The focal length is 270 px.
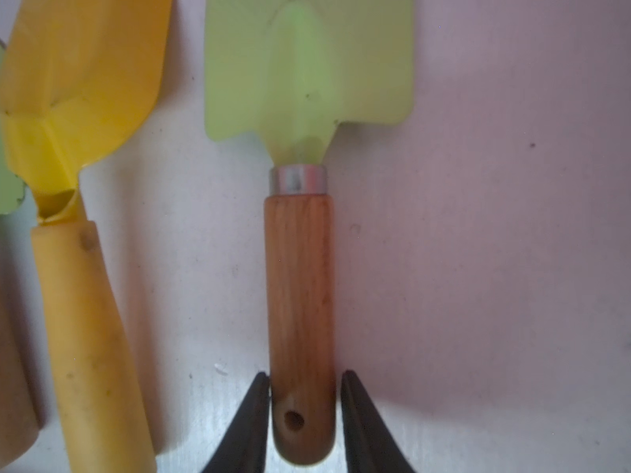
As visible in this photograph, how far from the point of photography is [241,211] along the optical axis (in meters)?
0.102

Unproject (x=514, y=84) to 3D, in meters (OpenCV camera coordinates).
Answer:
(0.064, -0.046, 0.089)

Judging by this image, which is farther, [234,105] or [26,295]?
[26,295]

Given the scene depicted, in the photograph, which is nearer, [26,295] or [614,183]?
[614,183]

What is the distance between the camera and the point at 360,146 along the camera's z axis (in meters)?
0.096

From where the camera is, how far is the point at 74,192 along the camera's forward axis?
0.086 m

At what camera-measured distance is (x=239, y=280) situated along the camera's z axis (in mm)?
104

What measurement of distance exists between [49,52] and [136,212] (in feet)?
0.183

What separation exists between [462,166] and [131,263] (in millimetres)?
133

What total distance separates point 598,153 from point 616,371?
0.065 metres

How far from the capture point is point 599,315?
8.9 centimetres

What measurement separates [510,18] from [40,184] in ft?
0.534

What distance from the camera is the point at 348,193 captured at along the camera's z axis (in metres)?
0.097

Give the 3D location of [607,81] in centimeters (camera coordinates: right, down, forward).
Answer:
(8.9, -4.4, 8.5)

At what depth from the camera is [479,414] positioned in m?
0.095

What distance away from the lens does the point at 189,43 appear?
4.01 inches

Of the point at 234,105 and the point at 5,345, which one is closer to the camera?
the point at 234,105
